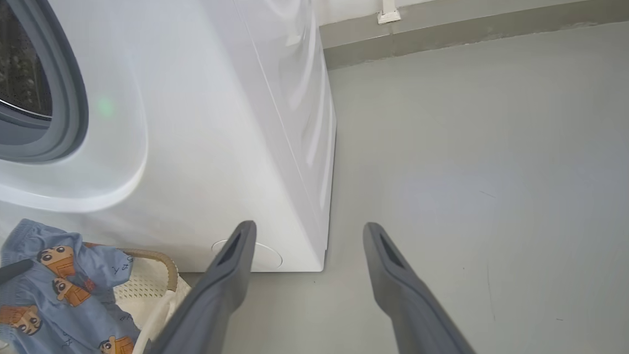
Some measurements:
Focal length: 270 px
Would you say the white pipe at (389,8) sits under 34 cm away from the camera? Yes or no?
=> No
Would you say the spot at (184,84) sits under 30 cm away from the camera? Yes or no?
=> Yes
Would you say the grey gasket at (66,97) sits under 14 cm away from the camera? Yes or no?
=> No
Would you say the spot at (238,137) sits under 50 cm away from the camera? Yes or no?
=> Yes
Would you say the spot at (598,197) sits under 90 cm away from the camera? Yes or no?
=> Yes
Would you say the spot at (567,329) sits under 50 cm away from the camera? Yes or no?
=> Yes
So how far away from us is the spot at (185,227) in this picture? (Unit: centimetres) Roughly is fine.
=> 34 cm
